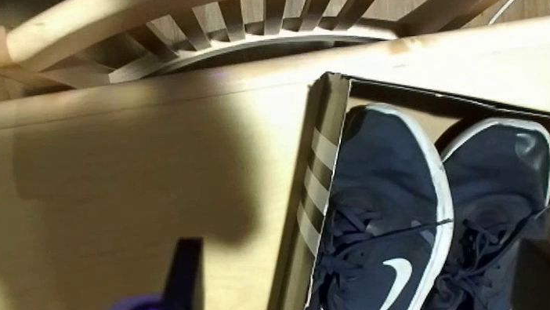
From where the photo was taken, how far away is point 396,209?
0.524 m

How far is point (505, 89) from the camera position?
0.587m

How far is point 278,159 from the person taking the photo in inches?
23.20

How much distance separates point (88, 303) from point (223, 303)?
0.146 m

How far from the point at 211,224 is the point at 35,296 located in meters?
0.206

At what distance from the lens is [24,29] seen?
0.459m

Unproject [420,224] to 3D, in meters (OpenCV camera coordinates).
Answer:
(0.128, 0.062, 0.513)

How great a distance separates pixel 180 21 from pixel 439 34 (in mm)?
255

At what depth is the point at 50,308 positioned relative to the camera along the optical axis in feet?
1.973

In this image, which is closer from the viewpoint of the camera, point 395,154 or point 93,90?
point 395,154

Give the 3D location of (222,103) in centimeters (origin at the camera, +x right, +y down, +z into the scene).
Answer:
(-5.3, -5.1, 57.7)

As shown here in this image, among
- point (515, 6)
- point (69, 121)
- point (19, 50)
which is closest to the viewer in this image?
point (19, 50)

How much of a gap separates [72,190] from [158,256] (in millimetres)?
112

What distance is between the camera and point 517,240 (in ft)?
1.705

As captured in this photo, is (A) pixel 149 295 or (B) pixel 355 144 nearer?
(B) pixel 355 144

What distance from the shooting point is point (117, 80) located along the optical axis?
633 mm

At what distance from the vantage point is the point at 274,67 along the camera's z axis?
577mm

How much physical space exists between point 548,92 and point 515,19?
33.51 inches

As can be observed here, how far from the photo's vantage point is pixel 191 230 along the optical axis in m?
0.596

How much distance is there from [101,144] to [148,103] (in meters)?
0.064

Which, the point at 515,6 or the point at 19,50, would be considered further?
the point at 515,6

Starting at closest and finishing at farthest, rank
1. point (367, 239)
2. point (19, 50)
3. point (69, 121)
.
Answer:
1. point (19, 50)
2. point (367, 239)
3. point (69, 121)

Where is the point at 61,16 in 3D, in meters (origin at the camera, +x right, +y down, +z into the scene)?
(-0.170, -0.110, 0.457)
